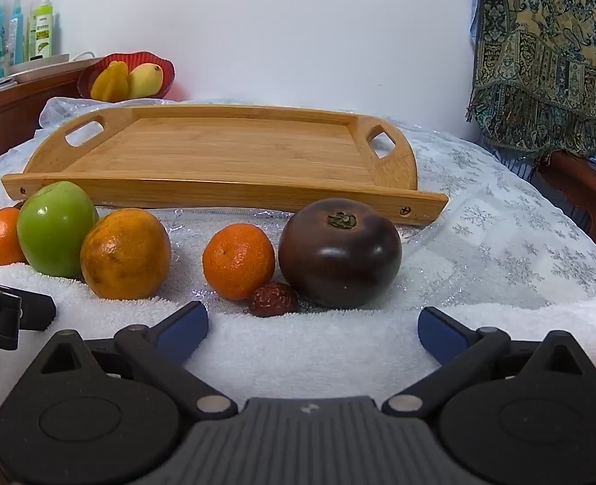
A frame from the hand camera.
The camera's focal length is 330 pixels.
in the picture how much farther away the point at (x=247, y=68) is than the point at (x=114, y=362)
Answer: approximately 60.3 centimetres
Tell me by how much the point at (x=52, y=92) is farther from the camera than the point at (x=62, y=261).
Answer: approximately 31.0 centimetres
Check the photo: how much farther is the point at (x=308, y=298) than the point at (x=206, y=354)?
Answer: approximately 3.6 centimetres
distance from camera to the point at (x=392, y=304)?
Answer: approximately 16.9 centimetres
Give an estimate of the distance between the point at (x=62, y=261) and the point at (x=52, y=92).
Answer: approximately 56.1 centimetres
